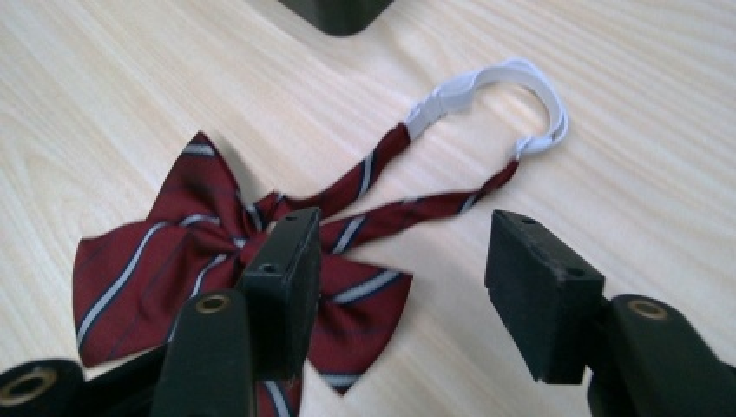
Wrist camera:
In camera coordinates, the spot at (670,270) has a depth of 16 centimeters.
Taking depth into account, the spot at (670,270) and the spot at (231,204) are 19 centimeters apart.
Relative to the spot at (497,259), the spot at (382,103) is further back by 10 centimeters.
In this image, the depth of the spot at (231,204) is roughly 17 centimeters.
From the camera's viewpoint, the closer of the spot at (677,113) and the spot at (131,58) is the spot at (677,113).
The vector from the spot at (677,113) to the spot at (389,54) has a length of 14 centimeters.
